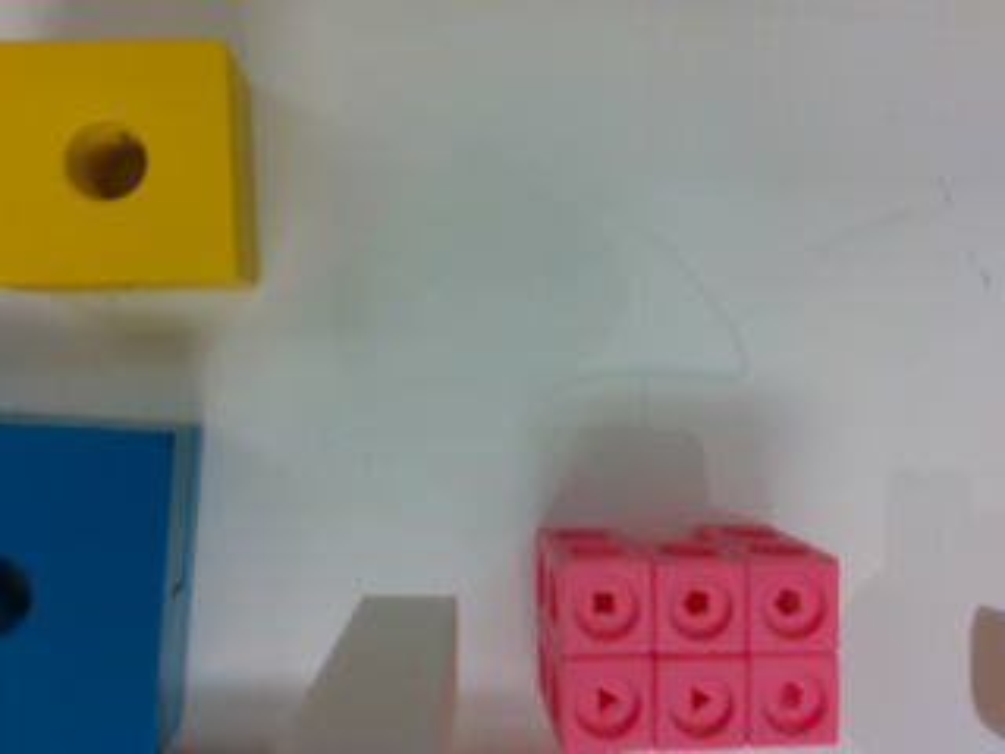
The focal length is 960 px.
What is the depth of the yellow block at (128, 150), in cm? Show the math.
Physical size ≈ 5.0 cm
Opposite edges: (128, 42), (128, 284)
Apparent size = 284 - 42 = 242 px
Distance from the camera = focal length * physical size / apparent size = 960 * 5.0 / 242 = 19.8 cm
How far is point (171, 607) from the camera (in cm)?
20.7
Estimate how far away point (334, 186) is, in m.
0.23
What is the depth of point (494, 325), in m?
0.23
